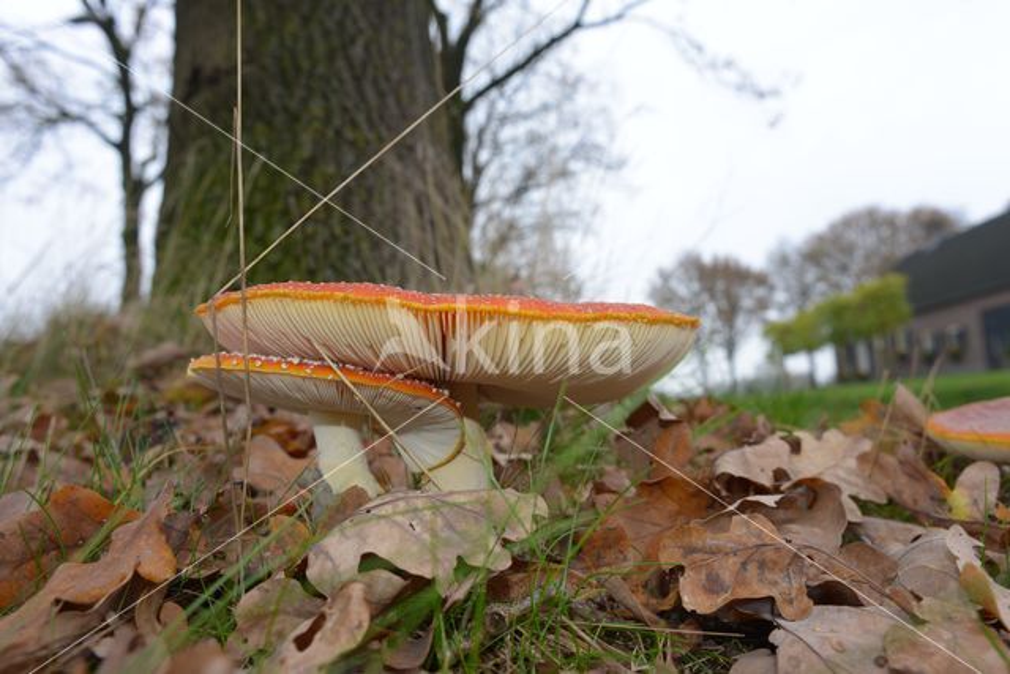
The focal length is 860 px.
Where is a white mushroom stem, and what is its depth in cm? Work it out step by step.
Pixel: (343, 452)
Endpoints: (324, 412), (368, 494)
Apparent span = √((368 - 324)² + (494 - 412)²) = 93 px
Real span ≈ 3.6 cm
Depth = focal length × real span / apparent span = 860 × 3.6 / 93 = 33.3 cm
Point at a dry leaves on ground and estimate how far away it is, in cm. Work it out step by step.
Pixel: (426, 534)
Endpoints: (310, 556), (543, 512)
Apparent span = √((543 - 310)² + (556 - 512)²) = 237 px
Real span ≈ 7.1 cm
Depth = focal length × real span / apparent span = 860 × 7.1 / 237 = 25.8 cm
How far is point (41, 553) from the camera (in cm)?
27.1
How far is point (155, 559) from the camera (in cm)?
25.4
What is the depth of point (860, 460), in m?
0.372
